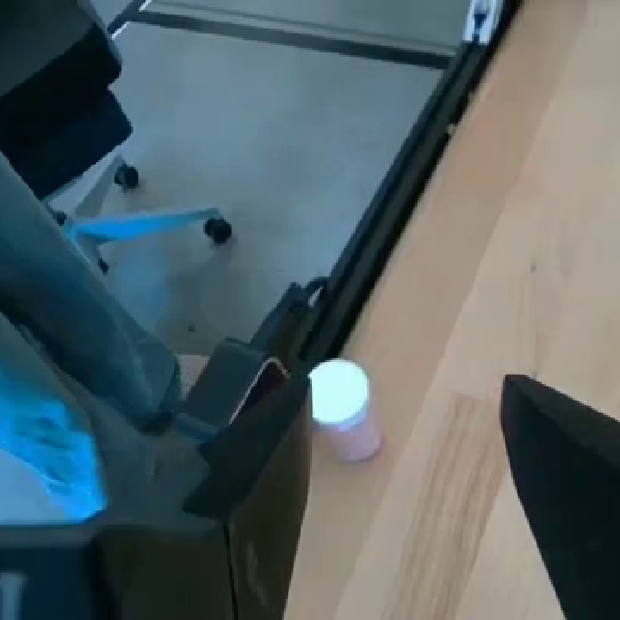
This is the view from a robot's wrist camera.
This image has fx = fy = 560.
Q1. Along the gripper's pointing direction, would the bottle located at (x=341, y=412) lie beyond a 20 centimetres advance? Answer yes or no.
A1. no

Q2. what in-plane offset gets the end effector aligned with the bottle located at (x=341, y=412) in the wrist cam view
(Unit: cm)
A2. left by 1.8; down by 5.7

